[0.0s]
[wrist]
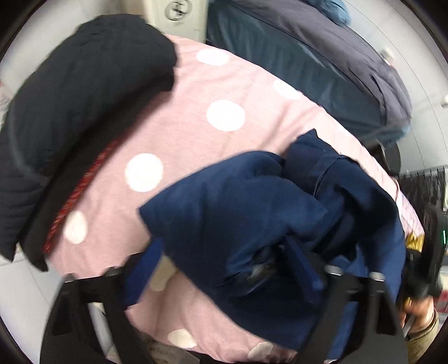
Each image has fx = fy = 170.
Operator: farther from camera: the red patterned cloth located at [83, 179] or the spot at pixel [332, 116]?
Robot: The spot at pixel [332, 116].
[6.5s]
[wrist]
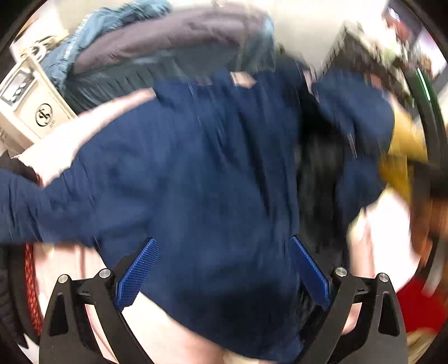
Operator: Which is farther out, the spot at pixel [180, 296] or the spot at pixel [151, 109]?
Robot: The spot at pixel [151, 109].
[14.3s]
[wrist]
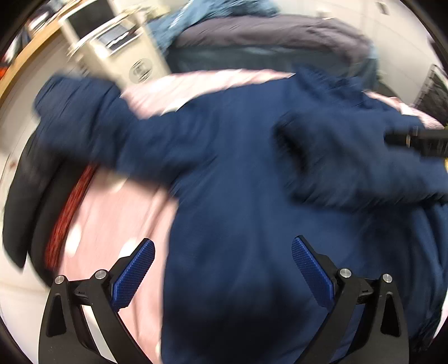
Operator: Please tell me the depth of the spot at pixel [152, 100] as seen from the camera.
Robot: 0.408m.
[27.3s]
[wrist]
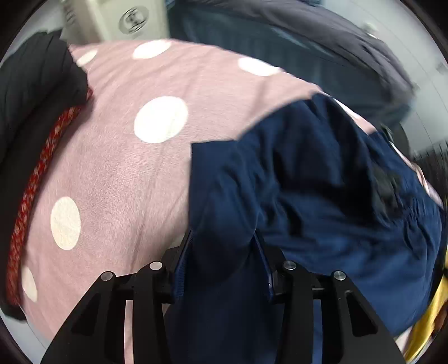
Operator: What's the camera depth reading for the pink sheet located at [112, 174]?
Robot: 0.172m.
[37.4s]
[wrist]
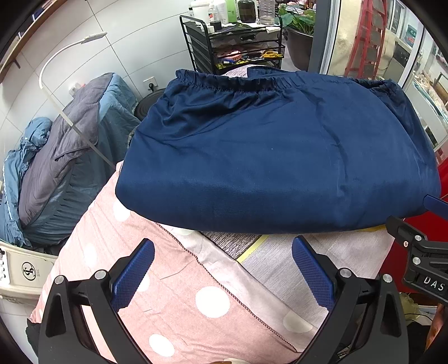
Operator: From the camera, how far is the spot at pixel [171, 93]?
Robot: 0.248m.
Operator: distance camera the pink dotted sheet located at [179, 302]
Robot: 0.299m.
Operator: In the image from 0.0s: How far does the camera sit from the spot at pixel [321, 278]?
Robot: 0.063m.
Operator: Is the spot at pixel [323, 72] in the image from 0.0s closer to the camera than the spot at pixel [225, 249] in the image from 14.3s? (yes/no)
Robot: No.
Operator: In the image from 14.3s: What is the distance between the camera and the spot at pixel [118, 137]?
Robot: 0.239m.
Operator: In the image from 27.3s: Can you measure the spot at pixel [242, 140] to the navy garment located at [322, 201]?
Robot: 0.104m.
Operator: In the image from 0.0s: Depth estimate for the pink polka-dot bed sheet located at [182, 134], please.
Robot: 0.298m.
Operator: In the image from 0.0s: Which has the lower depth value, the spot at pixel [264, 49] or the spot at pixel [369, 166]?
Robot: The spot at pixel [369, 166].
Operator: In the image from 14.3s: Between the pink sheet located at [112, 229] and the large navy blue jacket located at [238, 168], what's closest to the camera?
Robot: The large navy blue jacket.
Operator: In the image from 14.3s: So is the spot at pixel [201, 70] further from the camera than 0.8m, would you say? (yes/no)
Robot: Yes.
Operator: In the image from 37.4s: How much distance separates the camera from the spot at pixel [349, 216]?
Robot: 0.155m.
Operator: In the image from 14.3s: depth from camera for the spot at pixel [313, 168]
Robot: 0.219m.
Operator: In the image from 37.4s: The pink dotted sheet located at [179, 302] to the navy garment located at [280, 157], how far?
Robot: 0.339m.
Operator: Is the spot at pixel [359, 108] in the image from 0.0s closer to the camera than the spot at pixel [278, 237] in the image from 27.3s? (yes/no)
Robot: No.
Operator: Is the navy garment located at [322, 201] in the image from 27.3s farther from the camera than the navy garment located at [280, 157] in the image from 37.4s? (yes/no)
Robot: No.
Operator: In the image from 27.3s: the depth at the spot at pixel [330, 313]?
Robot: 0.051m.
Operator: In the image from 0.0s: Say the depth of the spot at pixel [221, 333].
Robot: 0.261m.
